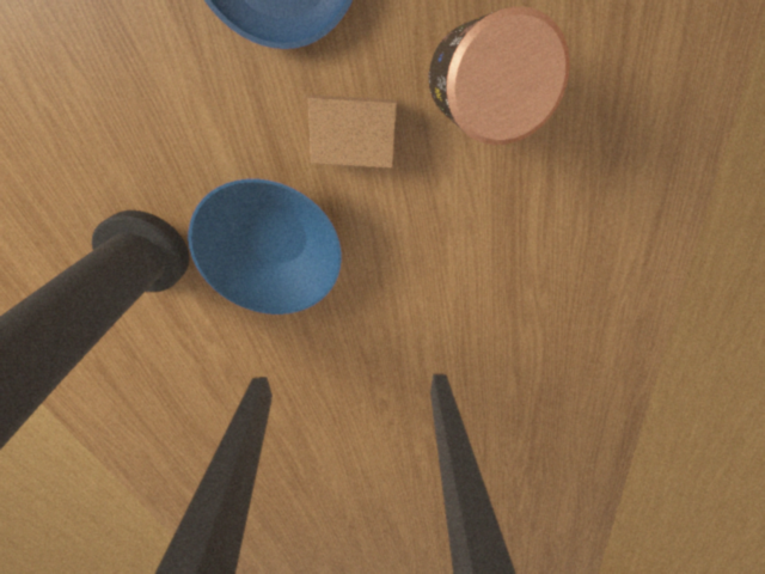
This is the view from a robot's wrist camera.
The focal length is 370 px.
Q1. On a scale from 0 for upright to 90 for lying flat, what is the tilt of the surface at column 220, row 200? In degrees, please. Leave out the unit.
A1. 38

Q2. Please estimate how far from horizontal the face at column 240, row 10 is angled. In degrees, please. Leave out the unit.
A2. 33

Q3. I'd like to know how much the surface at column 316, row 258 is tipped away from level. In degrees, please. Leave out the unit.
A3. 43

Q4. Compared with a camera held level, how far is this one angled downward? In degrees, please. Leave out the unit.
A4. 58

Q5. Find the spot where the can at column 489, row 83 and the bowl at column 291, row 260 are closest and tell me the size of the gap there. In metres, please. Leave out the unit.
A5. 0.131

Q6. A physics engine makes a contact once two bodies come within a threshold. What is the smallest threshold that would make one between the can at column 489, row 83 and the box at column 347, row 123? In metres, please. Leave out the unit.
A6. 0.030

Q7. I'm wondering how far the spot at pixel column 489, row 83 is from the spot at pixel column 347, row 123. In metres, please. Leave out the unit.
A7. 0.127

